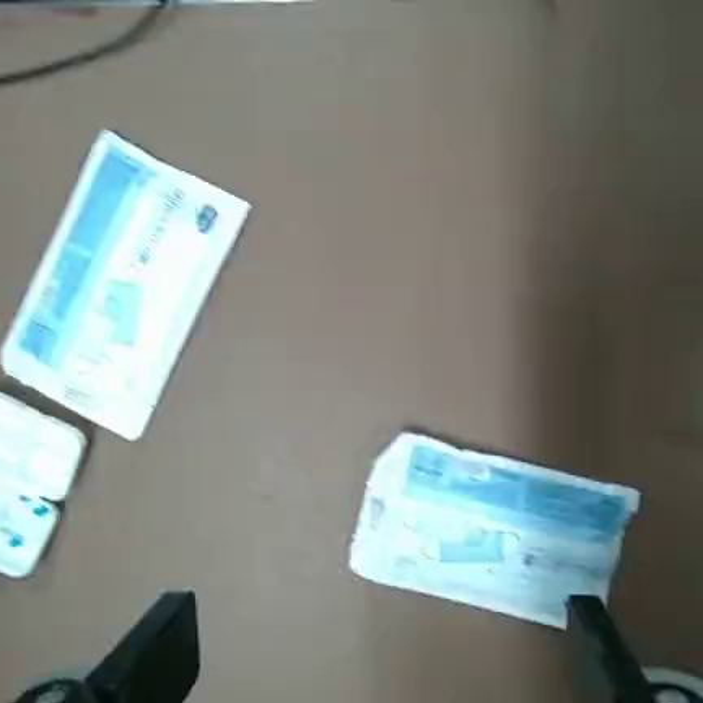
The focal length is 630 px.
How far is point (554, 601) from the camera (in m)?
0.589
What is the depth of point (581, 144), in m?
0.559
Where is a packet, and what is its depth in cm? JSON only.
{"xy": [490, 528], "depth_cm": 57.8}
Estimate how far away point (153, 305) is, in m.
0.576
